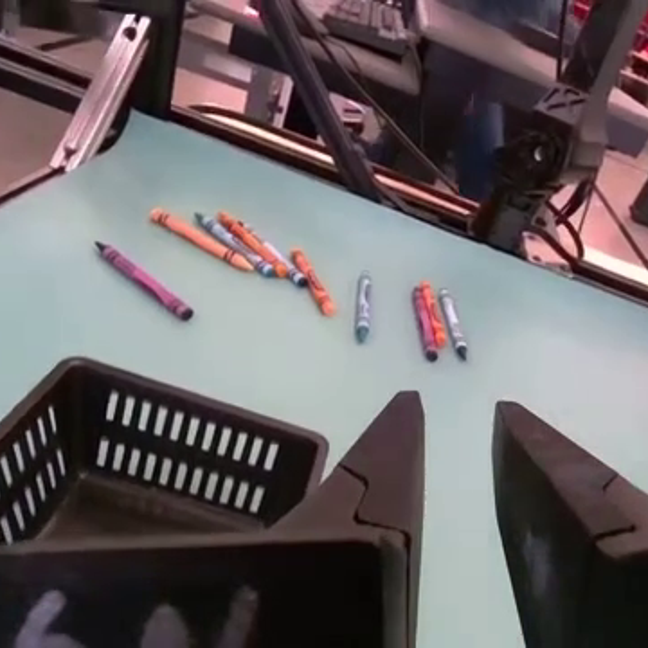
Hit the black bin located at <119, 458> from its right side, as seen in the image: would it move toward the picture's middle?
No
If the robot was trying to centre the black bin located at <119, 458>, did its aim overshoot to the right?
Yes
